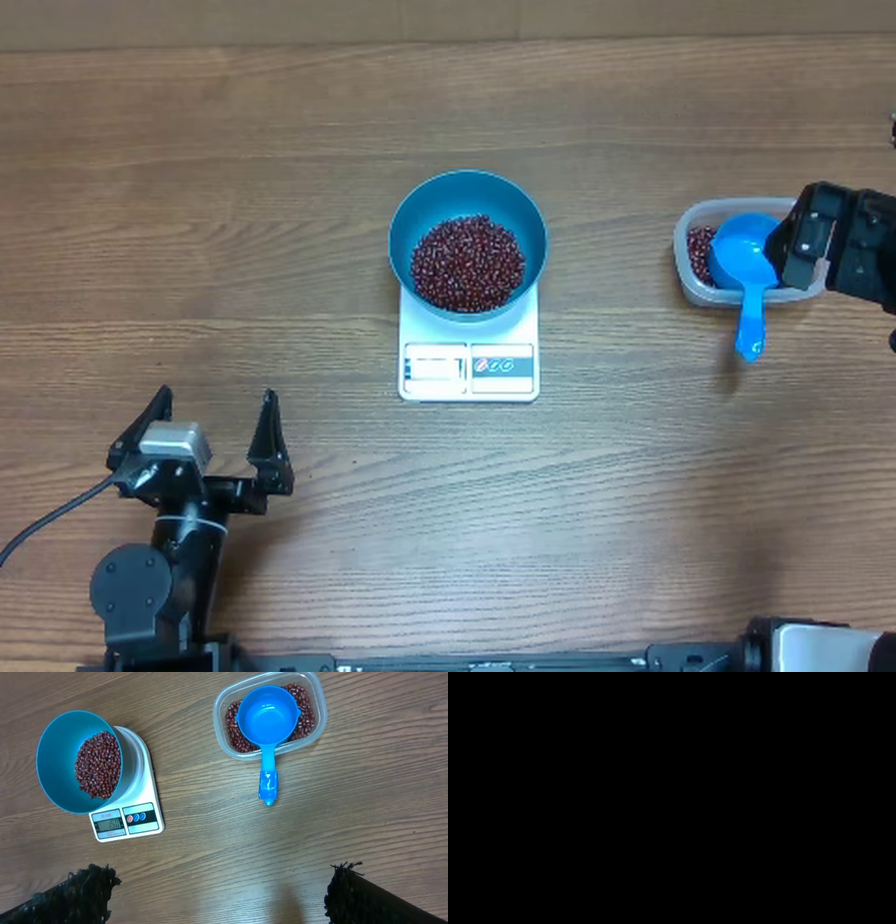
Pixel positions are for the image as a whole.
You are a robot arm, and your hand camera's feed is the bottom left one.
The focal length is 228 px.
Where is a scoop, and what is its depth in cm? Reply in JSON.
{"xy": [267, 721], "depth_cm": 37.1}
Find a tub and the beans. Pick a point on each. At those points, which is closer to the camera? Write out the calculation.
Tub: pixel (219, 722), depth: about 34.7 cm
Beans: pixel (98, 763), depth: about 40.7 cm
Compare the depths: 34.7 < 40.7
Closer: tub
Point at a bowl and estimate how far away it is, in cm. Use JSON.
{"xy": [52, 741], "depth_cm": 39.3}
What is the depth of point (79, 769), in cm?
42.3
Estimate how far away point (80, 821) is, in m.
0.49
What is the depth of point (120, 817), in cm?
44.8
